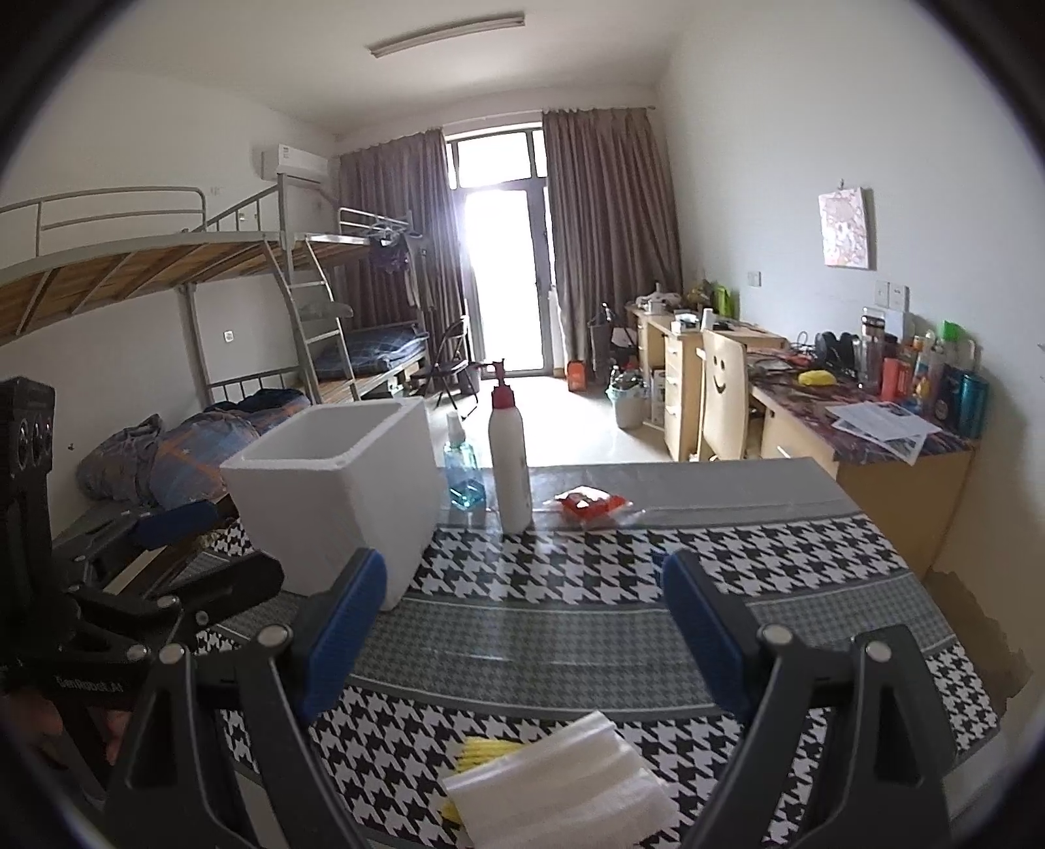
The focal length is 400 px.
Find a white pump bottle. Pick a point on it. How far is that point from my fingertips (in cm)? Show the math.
Where the fingertips would meet: at (526, 555), depth ≈ 12.9 cm
White pump bottle: at (510, 458), depth ≈ 41.2 cm
Forward = object depth - fingertip depth = 41.2 - 12.9 = 28.3 cm
Right of the fingertips ≈ -1.4 cm
Down from the fingertips ≈ -2.3 cm
Total distance = √(forward² + right² + down²) = √(28.3² + (-1.4)² + (-2.3)²) = 28.4 cm
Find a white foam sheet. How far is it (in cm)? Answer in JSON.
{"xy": [562, 787], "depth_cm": 16.6}
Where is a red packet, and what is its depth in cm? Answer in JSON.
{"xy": [592, 507], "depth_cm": 44.0}
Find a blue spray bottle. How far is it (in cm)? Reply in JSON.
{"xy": [461, 474], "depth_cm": 49.2}
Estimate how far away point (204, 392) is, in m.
1.985
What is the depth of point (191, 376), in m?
1.866
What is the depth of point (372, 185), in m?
3.174
